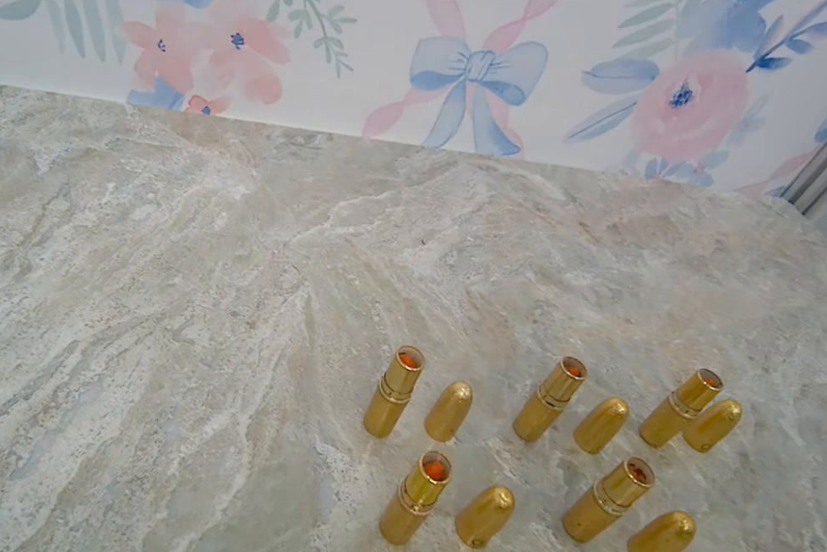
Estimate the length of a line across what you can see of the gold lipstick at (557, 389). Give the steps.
True size ~ 6.0 cm
Endpoints: (519, 437), (580, 361)
Size in the image = sqrt((580 - 519)**2 + (437 - 361)**2) = 97 px
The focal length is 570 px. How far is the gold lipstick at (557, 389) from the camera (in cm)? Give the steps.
Distance = focal length * true size / size in the image = 570 * 6.0 / 97 = 35.3 cm
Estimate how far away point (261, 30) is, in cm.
51.6
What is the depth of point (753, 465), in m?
0.397
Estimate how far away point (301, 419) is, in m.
0.330
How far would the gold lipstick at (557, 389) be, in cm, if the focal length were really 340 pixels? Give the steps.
Distance = focal length * true size / size in the image = 340 * 6.0 / 97 = 21.0 cm
